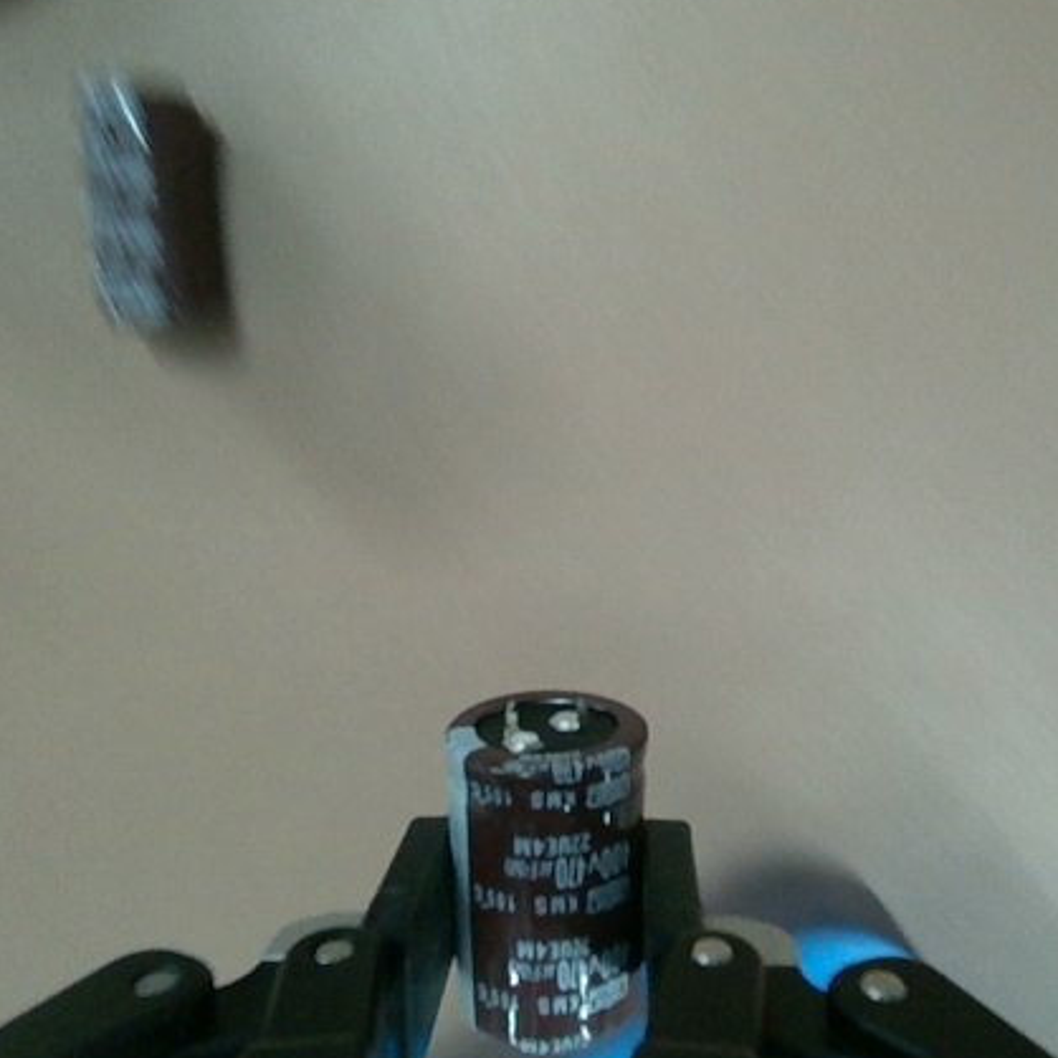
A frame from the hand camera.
Prompt: Where in the image can you see a glossy maroon cylindrical capacitor? Answer "null" if you can't see it.
Response: (545, 866)

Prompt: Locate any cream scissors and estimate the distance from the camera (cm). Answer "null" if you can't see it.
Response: null

